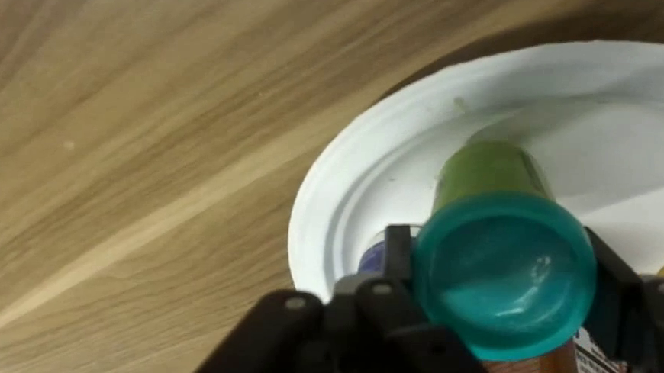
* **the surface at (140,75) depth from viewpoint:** 209 millimeters
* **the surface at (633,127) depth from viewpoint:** 172 millimeters
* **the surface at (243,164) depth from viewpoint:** 227 millimeters
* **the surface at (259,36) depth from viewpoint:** 187 millimeters
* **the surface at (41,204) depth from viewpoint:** 273 millimeters
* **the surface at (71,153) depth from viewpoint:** 245 millimeters
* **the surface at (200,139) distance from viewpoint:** 224 millimeters
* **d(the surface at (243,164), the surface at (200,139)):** 19 millimeters
